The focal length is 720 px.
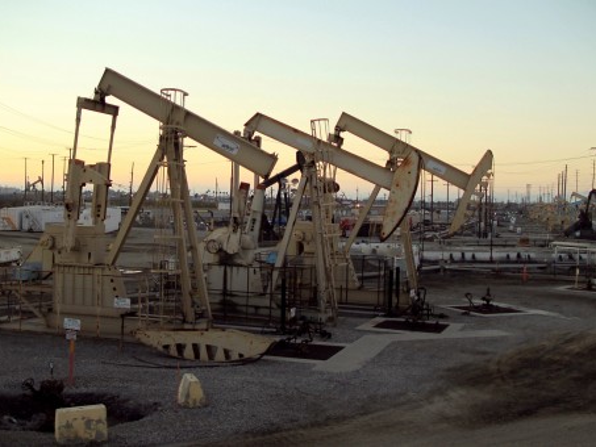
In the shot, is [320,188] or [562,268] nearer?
[320,188]

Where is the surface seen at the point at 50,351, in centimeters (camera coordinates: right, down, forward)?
(-484, 251, 1388)

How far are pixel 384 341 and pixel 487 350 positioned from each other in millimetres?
2191

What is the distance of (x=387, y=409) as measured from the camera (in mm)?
10212

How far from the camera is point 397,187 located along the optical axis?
1789 cm

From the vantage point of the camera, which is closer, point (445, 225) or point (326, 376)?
point (326, 376)

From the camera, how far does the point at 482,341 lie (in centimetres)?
1619

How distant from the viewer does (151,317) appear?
1465 centimetres

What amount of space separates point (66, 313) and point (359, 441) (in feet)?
29.8

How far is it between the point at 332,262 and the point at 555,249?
24.9 m

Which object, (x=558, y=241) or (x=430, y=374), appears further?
(x=558, y=241)

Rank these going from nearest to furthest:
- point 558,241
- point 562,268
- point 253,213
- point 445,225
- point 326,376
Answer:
point 326,376, point 253,213, point 562,268, point 558,241, point 445,225

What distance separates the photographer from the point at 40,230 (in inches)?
2127

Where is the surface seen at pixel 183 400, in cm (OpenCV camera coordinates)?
(-160, 248, 999)

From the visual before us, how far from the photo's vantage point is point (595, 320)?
1945 cm

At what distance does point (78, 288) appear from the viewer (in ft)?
51.2

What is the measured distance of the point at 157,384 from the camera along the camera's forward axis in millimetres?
11339

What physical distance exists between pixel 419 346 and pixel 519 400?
15.2 ft

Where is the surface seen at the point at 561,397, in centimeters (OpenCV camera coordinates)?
(399, 264, 1099)

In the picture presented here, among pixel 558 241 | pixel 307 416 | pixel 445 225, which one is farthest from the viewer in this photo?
pixel 445 225

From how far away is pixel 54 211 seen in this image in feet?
183

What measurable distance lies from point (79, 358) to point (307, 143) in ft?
28.1

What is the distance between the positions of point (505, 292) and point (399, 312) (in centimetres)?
751
